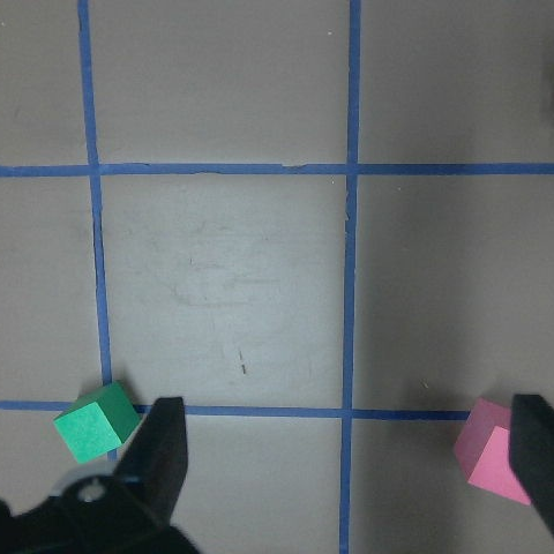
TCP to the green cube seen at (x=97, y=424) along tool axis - 306 millimeters.
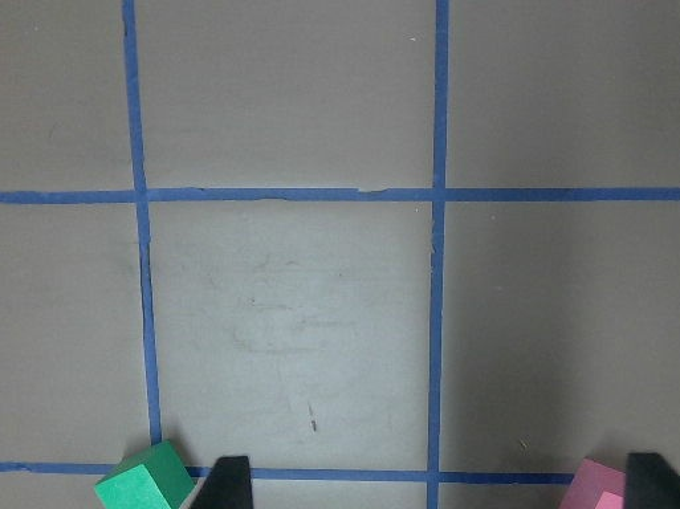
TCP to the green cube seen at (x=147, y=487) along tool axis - 303 millimeters.
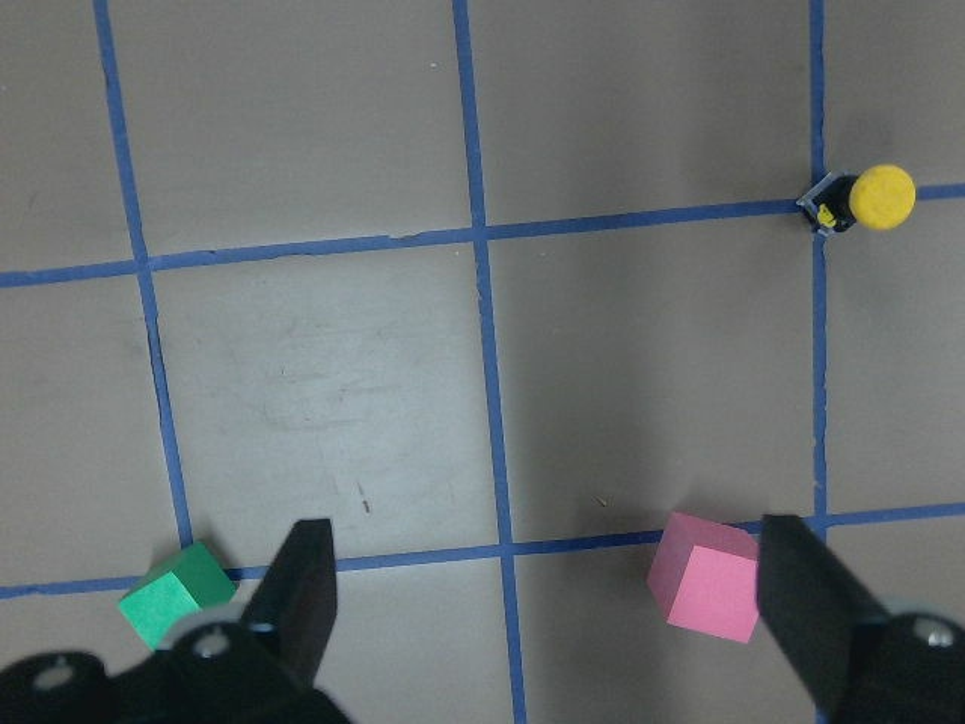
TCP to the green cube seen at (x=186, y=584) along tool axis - 295 millimeters.
